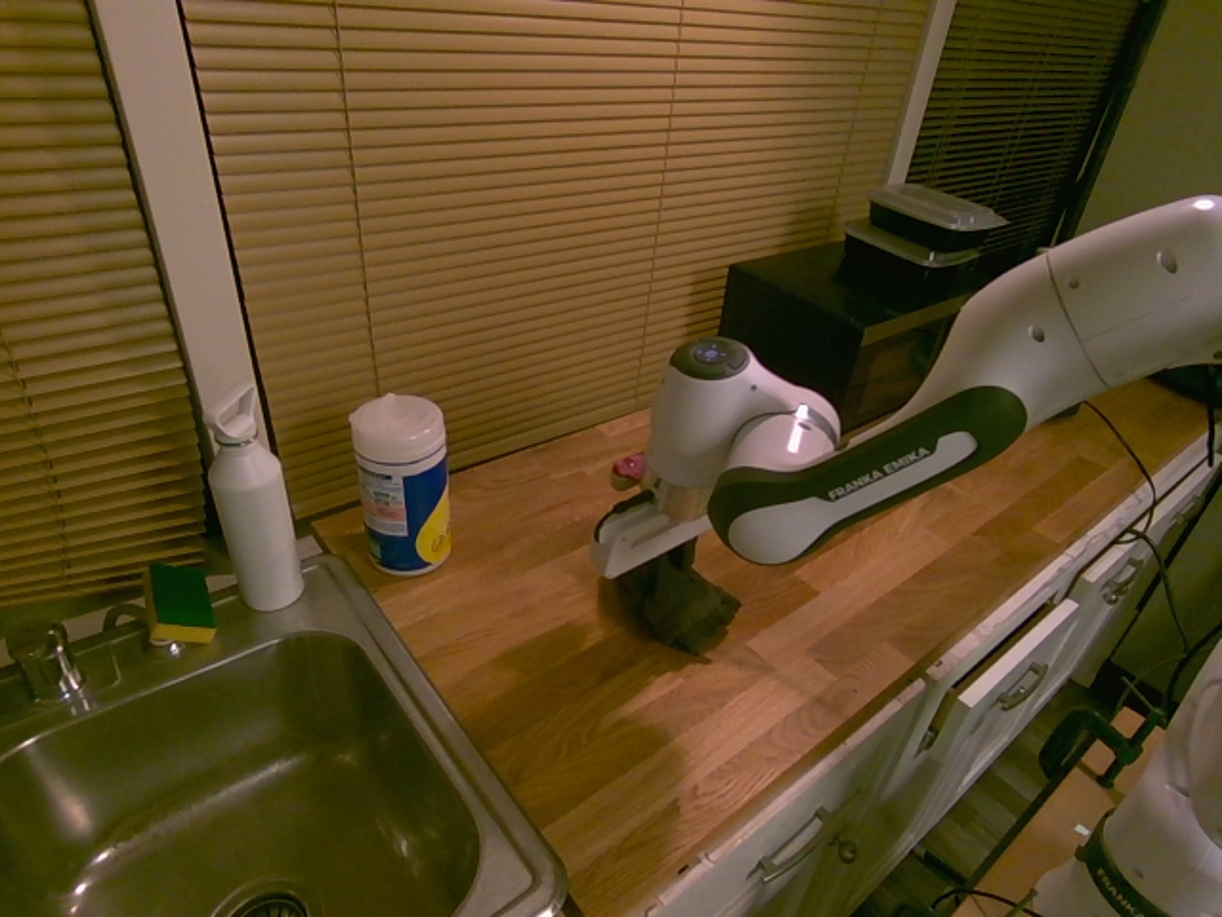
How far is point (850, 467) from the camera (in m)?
0.581
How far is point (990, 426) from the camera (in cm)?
53.7
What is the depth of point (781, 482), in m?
0.612
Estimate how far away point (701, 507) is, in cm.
76.6
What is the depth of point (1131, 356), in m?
0.507
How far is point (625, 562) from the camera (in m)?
0.804
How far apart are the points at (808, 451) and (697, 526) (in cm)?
21.8
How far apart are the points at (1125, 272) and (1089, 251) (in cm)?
3.1
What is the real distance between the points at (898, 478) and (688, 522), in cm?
28.7
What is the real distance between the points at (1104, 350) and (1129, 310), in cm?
2.9
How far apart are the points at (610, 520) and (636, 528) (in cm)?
3.0
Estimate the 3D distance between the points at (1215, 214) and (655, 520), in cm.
50.1
